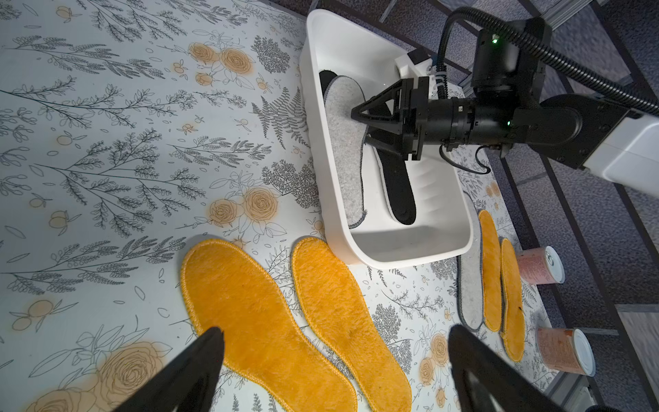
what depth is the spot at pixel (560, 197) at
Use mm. 575 millimetres.
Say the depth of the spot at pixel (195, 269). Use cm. I'd estimate 21.5 centimetres.
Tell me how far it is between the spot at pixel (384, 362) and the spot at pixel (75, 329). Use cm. I get 29.1 centimetres.
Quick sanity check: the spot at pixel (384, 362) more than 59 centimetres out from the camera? No.
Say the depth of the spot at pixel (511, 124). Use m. Depth: 0.264 metres.
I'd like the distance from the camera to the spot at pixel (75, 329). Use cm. It's 16.9 centimetres away.
